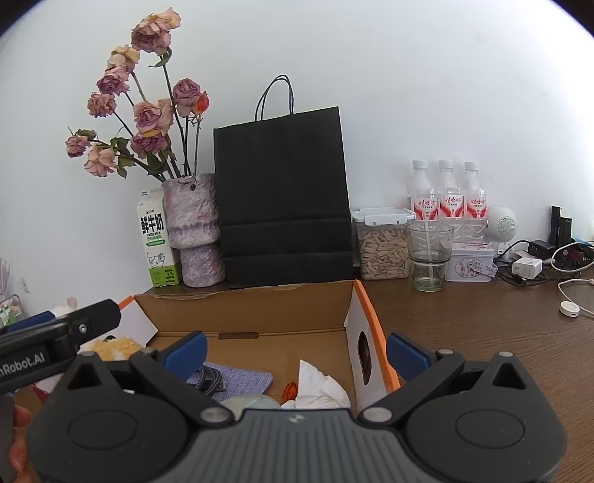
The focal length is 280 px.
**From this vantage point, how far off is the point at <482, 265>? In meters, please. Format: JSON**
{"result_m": 0.433}

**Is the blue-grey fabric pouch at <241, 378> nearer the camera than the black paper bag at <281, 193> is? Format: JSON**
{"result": true}

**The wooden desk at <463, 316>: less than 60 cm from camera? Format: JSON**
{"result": true}

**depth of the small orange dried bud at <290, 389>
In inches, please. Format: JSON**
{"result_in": 9.5}

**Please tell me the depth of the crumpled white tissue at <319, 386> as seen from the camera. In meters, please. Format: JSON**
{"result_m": 0.207}

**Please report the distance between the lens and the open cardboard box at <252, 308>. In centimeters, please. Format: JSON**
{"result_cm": 36.0}

